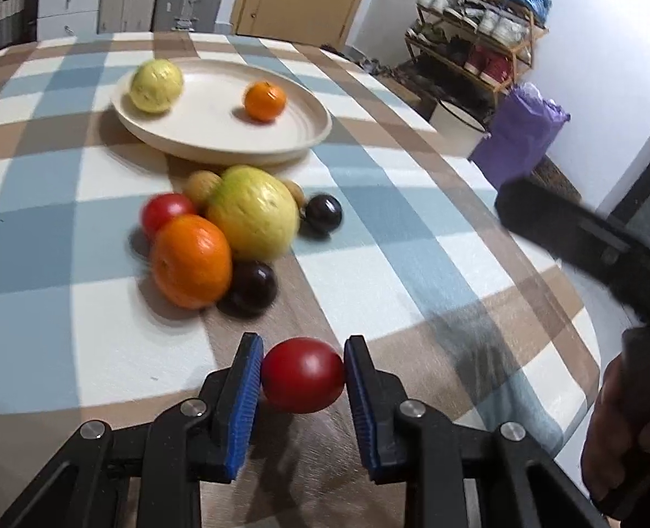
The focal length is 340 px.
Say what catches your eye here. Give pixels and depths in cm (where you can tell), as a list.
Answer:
- large yellow-green fruit [254, 220]: 15.7 cm
- red tomato [303, 374]: 11.1 cm
- yellow fruit [157, 86]: 22.0 cm
- small orange [265, 101]: 27.4 cm
- cream plate [224, 145]

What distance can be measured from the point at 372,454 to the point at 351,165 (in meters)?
0.269

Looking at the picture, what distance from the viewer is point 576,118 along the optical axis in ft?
3.716

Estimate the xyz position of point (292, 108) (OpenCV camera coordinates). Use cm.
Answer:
(-3.3, -16.3, 32.7)

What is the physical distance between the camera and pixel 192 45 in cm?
40.5

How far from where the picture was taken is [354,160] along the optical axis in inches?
12.27

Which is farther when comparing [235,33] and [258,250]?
[235,33]

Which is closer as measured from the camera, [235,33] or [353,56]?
[235,33]

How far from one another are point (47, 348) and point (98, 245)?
67 millimetres

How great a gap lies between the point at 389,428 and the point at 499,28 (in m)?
1.655

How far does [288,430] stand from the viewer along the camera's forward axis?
5.43 inches

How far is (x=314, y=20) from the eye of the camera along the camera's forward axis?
2.096 meters

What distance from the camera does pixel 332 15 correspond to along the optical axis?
2105 mm

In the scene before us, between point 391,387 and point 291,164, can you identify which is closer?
point 391,387

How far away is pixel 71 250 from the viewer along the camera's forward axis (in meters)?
0.149

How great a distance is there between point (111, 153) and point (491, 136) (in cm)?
147.2

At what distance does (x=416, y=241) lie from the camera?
26.3cm

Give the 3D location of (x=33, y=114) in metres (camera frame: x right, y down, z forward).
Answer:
(-0.269, -0.139, 0.203)
